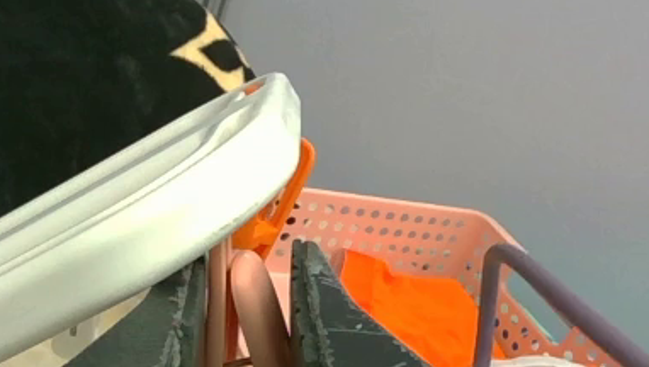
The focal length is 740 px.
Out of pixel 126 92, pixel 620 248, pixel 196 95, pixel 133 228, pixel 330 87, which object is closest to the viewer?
pixel 133 228

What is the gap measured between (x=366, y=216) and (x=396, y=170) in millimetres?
203

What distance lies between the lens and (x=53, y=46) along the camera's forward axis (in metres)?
0.44

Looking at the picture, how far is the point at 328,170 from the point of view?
874 mm

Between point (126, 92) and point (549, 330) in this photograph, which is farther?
point (549, 330)

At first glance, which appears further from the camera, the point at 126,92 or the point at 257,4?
the point at 257,4

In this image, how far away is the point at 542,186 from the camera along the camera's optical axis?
2.406 feet

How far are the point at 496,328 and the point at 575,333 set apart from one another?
0.235ft

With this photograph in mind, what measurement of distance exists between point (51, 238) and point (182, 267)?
0.02m

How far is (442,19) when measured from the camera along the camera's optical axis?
29.92 inches

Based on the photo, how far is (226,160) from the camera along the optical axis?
0.12 metres

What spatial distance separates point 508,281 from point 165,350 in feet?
1.98

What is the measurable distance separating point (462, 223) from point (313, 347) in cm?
58.2

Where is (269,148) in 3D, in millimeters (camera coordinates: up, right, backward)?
(6, -10, -126)

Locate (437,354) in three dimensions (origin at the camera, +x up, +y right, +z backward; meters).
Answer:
(-0.128, 0.083, -0.568)

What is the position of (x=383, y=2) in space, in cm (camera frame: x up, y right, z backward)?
(19.5, 6.1, -79.6)

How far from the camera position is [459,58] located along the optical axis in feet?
2.49

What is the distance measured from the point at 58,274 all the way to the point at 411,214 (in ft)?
1.77

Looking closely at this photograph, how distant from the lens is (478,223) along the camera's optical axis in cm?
66.7

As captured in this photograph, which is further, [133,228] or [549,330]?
[549,330]

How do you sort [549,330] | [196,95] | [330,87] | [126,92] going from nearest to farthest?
[126,92] < [196,95] < [549,330] < [330,87]

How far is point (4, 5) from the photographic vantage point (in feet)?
1.40

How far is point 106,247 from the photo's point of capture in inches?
4.51
